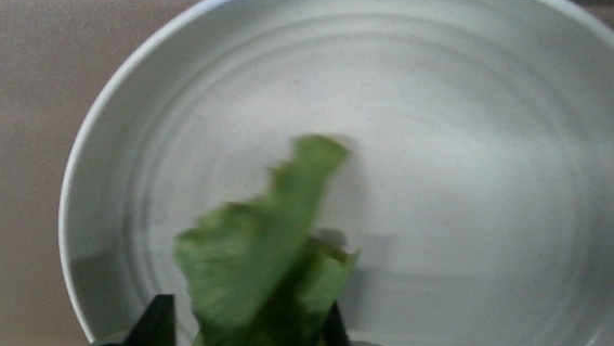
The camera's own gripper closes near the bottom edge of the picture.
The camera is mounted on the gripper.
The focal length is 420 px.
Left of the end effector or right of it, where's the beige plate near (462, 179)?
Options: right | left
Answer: right
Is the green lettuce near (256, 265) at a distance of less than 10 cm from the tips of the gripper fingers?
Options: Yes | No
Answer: Yes
